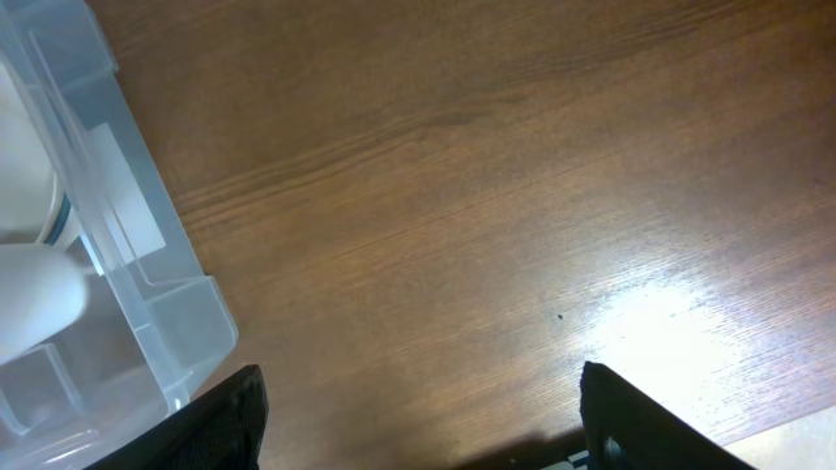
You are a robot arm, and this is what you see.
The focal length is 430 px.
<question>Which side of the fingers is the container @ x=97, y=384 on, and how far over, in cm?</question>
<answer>30.6 centimeters to the left.</answer>
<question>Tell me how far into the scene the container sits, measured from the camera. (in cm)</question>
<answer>Estimated at 40.3 centimeters.</answer>
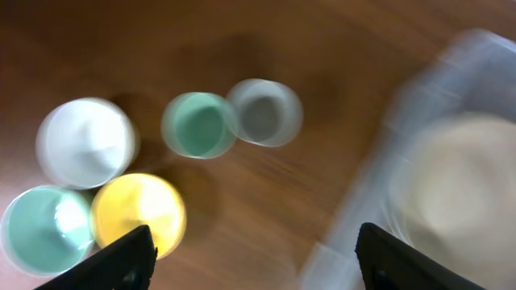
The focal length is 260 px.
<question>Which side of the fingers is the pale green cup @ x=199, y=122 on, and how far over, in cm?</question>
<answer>8.9 centimeters to the left.</answer>
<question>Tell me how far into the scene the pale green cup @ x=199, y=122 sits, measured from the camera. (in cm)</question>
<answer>Estimated at 38.9 centimeters.</answer>
